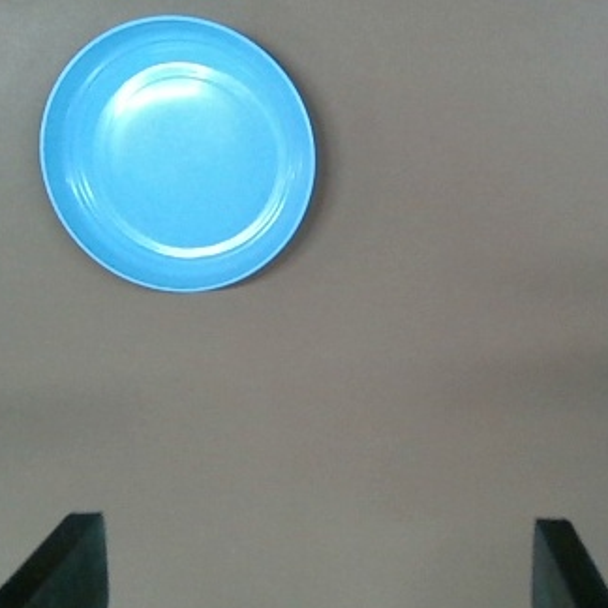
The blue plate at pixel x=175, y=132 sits forty-three centimetres from the gripper's fingertips.
